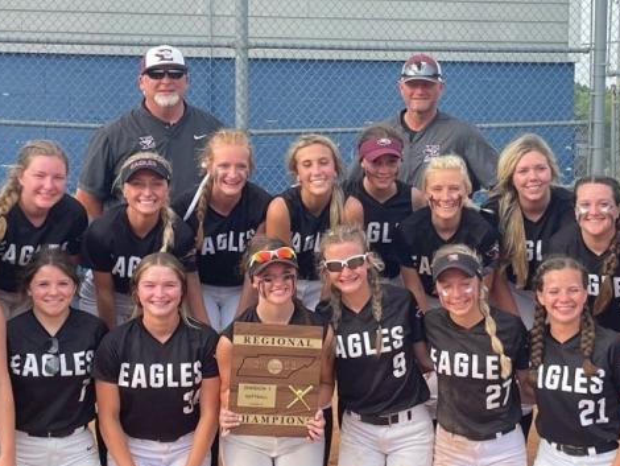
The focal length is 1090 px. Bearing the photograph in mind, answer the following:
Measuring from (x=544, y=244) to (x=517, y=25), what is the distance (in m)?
5.48

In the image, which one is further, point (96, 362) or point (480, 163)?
point (480, 163)

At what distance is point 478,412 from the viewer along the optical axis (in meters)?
4.27

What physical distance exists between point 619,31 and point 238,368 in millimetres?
6686

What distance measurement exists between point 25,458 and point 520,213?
2.29 meters

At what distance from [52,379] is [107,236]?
64 centimetres

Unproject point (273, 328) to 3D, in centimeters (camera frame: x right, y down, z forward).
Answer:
(-14, 37, 424)

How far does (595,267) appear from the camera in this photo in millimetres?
4439

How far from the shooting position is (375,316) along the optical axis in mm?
4374

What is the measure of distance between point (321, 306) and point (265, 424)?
562 millimetres

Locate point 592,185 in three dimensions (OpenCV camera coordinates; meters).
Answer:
(1.15, -0.19, 4.40)

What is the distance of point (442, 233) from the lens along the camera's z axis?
4654 millimetres

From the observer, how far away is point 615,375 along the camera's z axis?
13.5ft

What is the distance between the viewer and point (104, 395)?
4.32 meters

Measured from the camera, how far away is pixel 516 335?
4.25m

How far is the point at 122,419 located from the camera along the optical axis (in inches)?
173

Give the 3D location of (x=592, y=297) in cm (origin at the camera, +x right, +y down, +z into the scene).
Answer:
(117, 27, 446)

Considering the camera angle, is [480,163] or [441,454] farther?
[480,163]

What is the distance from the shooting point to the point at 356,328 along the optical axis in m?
4.38

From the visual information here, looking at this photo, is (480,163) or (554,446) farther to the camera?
(480,163)

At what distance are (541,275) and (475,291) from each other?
0.26 meters
